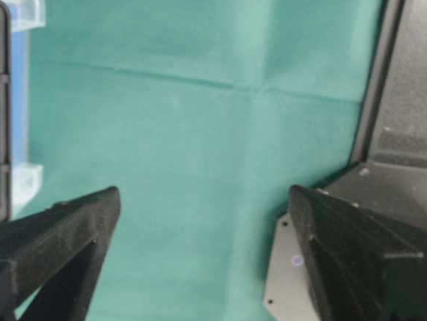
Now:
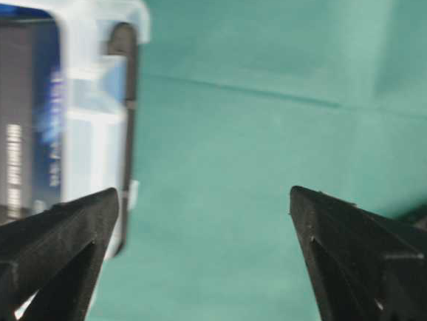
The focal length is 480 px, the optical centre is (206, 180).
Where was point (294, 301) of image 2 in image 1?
[205, 282]
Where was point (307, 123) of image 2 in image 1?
[204, 105]
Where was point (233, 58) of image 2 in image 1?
[128, 42]
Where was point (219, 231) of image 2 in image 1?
[127, 213]
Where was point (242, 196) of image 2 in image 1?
[147, 178]
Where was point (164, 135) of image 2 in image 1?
[67, 119]
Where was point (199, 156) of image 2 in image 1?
[103, 139]
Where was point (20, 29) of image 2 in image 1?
out of view
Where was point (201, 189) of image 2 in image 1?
[107, 172]
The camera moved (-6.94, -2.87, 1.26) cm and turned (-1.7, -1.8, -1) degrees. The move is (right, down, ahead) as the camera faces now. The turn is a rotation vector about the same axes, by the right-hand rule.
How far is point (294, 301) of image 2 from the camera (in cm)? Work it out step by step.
Same point in image 1: (205, 282)
Lens distortion: small
Without the rotation = (205, 282) rotated by (1.7, 1.8, 1) degrees = (218, 267)
Shift in x = 218 - 294 = -76 px
Pixels from centre = 218 - 206 = 12 px
Depth = (focal length * move right - pixels from centre * move ahead) / shift = (480 * (-6.94) - 12 * 1.26) / (-76) = (-3331.2 - 15.12) / (-76) = -3346.32 / (-76) = 44.0 cm
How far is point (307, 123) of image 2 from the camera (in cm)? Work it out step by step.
Same point in image 1: (204, 105)
Lens distortion: small
Without the rotation = (204, 105) rotated by (1.7, 1.8, 1) degrees = (221, 90)
Shift in x = 221 - 307 = -86 px
Pixels from centre = 221 - 206 = 15 px
Depth = (focal length * move right - pixels from centre * move ahead) / shift = (480 * (-6.94) - 15 * 1.26) / (-86) = (-3331.2 - 18.9) / (-86) = -3350.1 / (-86) = 39.0 cm
